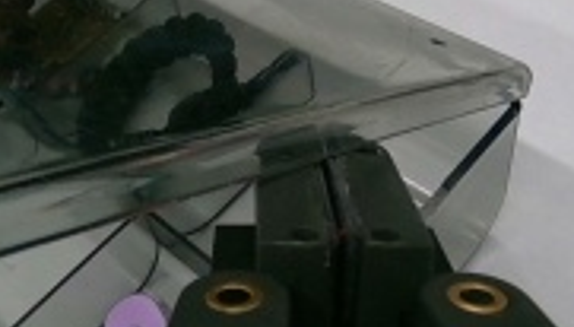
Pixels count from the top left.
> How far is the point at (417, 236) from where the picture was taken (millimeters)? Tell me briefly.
80 mm, roughly.
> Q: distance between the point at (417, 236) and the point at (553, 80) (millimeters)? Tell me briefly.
Looks like 137 mm.
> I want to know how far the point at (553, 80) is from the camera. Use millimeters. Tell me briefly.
Maybe 198 mm.
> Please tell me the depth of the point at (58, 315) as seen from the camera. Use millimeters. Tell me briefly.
It's roughly 172 mm from the lens.
